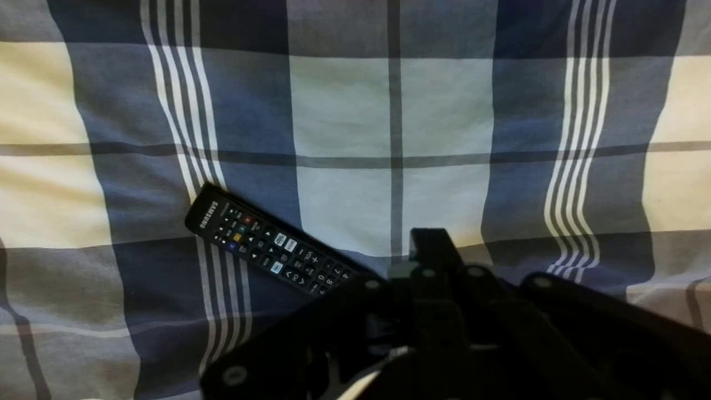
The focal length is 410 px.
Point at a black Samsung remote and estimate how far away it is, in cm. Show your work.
Pixel: (248, 232)
Opposite edges: (265, 271), (289, 226)
Apparent size = √((289 - 265)² + (271 - 226)²) = 51 px
True size ≈ 4.4 cm
Depth = focal length · true size / apparent size = 410 · 4.4 / 51 = 35.4 cm
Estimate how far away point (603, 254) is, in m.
0.364
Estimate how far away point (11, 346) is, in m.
0.326
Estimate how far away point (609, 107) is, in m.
0.340
